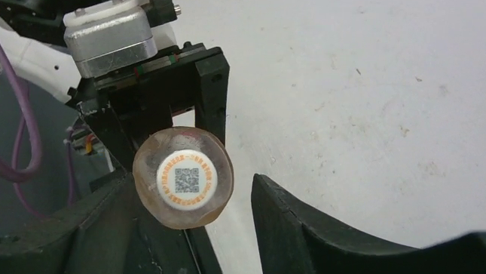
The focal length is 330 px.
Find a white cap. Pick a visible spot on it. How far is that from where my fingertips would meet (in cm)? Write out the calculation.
Where the fingertips would meet: at (192, 179), depth ≈ 14.9 cm
White cap: at (186, 173), depth ≈ 15.2 cm
Ahead = object depth - fingertip depth = 15.2 - 14.9 = 0.3 cm
Right of the fingertips ≈ -0.3 cm
Down from the fingertips ≈ -0.2 cm
Distance = √(ahead² + right² + down²) = √(0.3² + (-0.3)² + (-0.2)²) = 0.5 cm
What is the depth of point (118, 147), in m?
0.237
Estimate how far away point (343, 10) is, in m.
0.609
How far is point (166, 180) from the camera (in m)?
0.153
